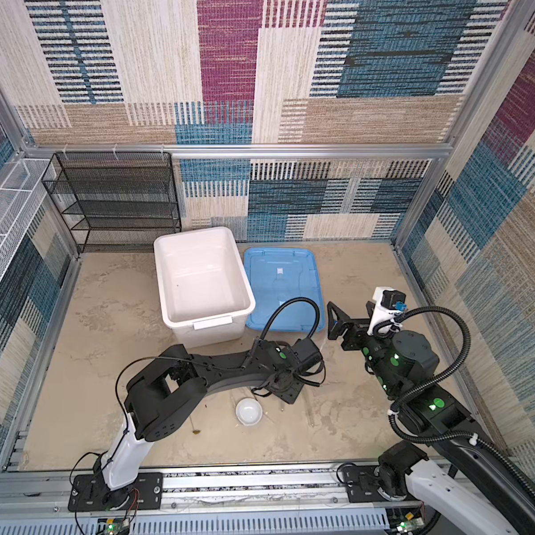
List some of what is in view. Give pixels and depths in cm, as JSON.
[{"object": "white plastic bin", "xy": [206, 298], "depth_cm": 107.0}, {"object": "blue plastic lid", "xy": [272, 277], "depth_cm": 113.9}, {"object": "white wire mesh basket", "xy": [18, 193], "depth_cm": 89.7}, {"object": "white ceramic crucible", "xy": [248, 411], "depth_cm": 84.4}, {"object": "black wire mesh shelf", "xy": [108, 202], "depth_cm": 112.3}, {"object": "aluminium mounting rail", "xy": [317, 487], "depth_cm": 76.1}]
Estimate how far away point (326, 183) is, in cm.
110.9
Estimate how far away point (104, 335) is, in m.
1.011
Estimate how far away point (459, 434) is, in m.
0.502
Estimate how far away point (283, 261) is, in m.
1.186
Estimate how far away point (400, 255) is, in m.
1.277
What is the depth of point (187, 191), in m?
1.108
